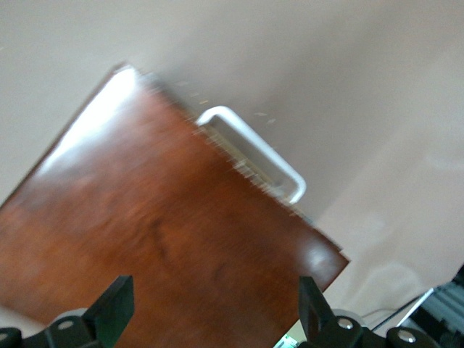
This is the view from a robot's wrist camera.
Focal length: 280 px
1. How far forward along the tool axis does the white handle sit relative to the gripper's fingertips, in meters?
0.22 metres
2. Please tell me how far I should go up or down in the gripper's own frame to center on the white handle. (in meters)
up 0.13 metres
